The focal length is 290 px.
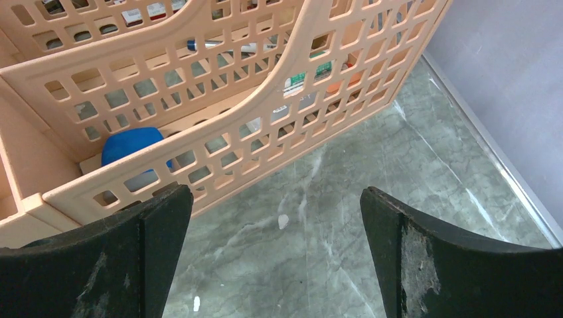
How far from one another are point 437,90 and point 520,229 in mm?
152

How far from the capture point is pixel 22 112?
15.2 cm

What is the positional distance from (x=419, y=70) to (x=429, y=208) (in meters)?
0.169

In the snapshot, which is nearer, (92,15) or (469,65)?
(92,15)

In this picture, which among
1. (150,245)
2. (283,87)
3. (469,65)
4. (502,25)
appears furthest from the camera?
(469,65)

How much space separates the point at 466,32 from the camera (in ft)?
1.040

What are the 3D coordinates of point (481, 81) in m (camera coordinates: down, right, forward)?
(-0.083, 0.212, 0.310)

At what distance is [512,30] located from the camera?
10.69 inches

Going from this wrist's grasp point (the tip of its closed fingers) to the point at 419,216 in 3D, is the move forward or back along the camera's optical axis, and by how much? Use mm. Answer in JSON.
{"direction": "back", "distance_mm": 52}

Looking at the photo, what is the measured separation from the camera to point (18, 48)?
0.203 metres

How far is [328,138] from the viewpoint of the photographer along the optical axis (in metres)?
0.239

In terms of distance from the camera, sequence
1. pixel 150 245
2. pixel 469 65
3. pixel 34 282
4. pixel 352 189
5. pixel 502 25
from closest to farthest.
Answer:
pixel 34 282
pixel 150 245
pixel 352 189
pixel 502 25
pixel 469 65

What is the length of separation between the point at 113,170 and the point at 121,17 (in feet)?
0.562

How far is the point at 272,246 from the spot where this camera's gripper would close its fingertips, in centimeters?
6.4

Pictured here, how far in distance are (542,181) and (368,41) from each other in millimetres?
238

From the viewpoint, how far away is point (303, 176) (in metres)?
0.229

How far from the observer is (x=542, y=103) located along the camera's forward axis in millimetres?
259

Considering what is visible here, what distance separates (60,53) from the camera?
0.491 ft

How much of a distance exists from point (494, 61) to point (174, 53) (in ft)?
1.008

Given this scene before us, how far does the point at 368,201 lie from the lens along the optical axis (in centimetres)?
13.2

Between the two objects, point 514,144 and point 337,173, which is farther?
point 514,144

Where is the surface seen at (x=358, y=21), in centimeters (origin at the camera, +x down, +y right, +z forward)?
(-7.4, 3.9, 15.6)

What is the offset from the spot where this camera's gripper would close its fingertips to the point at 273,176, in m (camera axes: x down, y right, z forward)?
(-0.004, -0.004, 0.077)

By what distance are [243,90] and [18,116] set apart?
0.152m

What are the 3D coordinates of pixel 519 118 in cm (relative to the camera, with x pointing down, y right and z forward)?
(-3.8, 22.8, 27.9)

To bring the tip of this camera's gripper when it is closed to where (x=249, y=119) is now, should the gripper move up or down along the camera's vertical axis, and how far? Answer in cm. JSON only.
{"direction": "up", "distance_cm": 3.8}

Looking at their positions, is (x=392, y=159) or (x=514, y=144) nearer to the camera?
(x=392, y=159)
